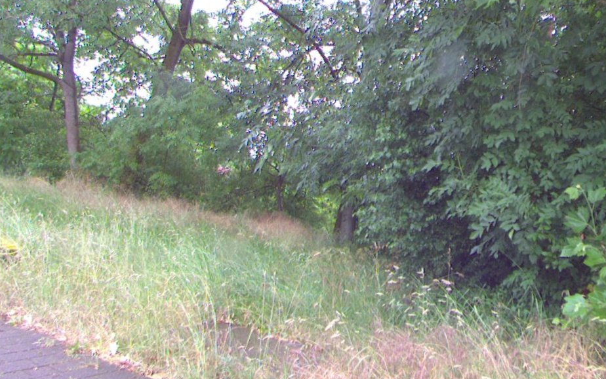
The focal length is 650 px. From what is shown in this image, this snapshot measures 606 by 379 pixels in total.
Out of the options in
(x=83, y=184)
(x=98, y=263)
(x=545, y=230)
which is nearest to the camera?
(x=545, y=230)

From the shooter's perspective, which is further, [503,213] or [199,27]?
[199,27]

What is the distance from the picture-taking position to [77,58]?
18.7m

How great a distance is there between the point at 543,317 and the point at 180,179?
1361 cm

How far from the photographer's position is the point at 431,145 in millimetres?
5328

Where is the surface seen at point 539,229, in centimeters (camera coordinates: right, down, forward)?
(163, 26, 429)

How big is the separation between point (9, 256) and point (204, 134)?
29.1ft

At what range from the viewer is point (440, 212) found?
587cm

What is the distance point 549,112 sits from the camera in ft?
14.4

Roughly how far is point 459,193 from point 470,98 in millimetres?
825

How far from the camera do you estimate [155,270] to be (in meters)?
6.62

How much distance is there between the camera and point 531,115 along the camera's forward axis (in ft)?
14.1

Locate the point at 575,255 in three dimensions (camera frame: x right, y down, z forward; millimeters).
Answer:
(1684, 392, 3838)

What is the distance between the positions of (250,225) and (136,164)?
354 cm

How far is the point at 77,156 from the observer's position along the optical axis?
14.9 m

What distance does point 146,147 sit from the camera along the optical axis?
575 inches

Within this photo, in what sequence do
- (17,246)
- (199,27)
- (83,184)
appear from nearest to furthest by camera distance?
(17,246) → (83,184) → (199,27)

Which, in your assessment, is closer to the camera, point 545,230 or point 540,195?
point 545,230

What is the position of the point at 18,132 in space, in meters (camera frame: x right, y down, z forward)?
(-7.78, -1.51, 18.93)

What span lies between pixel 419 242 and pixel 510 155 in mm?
1546

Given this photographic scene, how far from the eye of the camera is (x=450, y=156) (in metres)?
4.81

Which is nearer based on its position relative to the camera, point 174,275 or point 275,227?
point 174,275

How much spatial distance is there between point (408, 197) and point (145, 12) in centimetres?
1135
